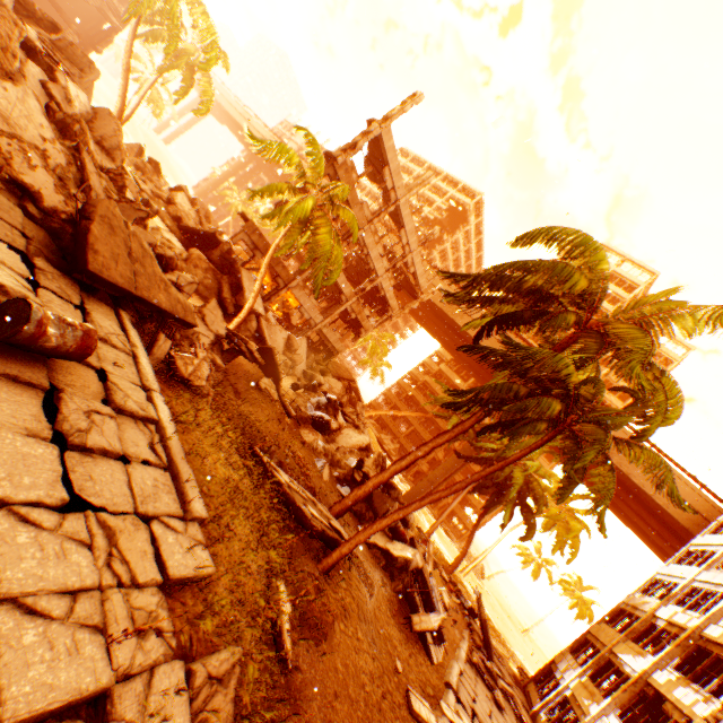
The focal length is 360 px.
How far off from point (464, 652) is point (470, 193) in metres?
72.0

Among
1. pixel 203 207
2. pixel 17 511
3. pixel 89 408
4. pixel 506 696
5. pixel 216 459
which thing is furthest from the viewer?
pixel 203 207

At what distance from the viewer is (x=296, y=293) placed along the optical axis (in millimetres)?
24375

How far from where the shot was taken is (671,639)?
17016 millimetres

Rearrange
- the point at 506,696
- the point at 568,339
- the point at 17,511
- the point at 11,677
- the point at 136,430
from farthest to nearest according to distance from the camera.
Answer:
the point at 506,696, the point at 568,339, the point at 136,430, the point at 17,511, the point at 11,677

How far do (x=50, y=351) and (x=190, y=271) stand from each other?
14.3 meters

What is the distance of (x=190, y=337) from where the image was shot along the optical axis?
11.1 metres

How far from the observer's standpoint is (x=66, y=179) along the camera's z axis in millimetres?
8461

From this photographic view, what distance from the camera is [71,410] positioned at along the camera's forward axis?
4422 mm

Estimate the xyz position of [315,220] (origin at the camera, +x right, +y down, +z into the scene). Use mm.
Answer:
(-1994, -6131, 15758)

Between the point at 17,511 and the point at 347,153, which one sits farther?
the point at 347,153

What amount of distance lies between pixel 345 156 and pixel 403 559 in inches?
775

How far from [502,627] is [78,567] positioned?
1733 inches

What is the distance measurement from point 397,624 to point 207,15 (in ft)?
92.7

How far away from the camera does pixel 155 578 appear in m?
3.96

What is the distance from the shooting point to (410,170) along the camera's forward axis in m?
75.1

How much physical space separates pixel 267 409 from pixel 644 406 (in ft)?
40.2

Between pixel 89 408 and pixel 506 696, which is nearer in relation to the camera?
pixel 89 408

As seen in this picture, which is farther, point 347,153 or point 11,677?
point 347,153

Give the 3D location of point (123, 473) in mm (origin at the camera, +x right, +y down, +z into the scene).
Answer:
(-3040, 1437, 4621)

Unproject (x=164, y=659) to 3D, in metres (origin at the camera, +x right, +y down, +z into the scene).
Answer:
(-1.91, 2.88, 3.50)

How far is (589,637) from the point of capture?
23125 millimetres

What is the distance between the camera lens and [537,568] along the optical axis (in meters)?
54.2
